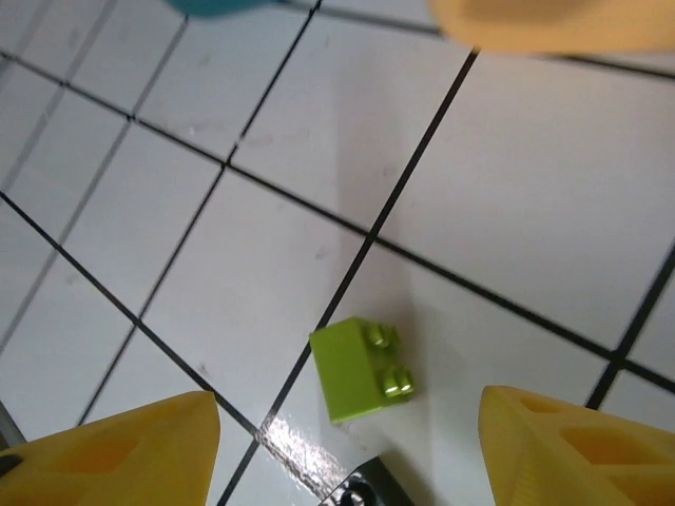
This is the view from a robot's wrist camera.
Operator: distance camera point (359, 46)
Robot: It's roughly 8.3 inches from the lens.
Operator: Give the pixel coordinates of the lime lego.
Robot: (362, 369)
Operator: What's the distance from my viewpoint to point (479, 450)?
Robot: That's 5.7 inches.
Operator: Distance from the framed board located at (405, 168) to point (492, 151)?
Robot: I can't tell, because I don't see any framed board.
